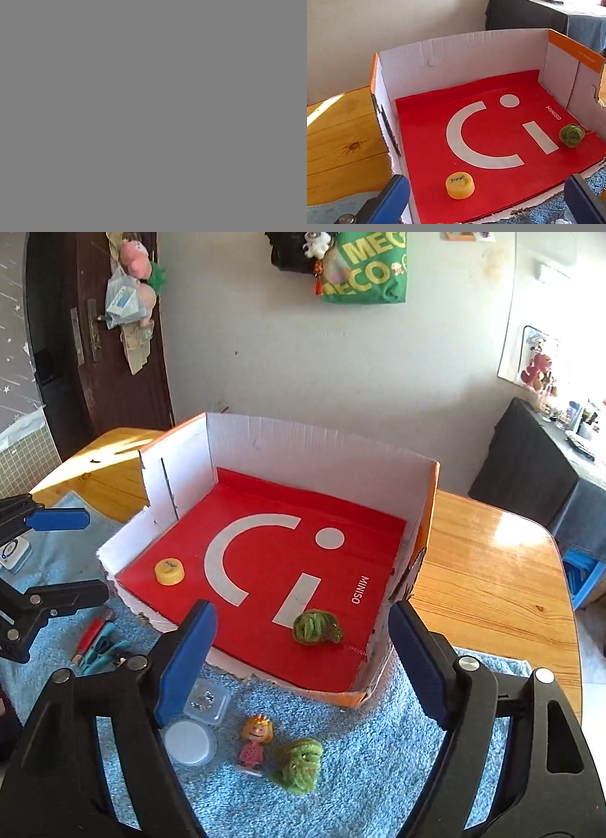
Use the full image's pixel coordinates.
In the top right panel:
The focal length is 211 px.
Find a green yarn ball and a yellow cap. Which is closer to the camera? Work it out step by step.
Green yarn ball: at (571, 134), depth ~ 25.1 cm
Yellow cap: at (459, 185), depth ~ 20.8 cm
Depths: 20.8 < 25.1
Closer to the camera: yellow cap
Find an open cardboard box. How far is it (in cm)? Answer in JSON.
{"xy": [458, 53], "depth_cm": 29.8}
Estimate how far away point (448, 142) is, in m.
0.275
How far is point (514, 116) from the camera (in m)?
0.317
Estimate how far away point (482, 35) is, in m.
0.298
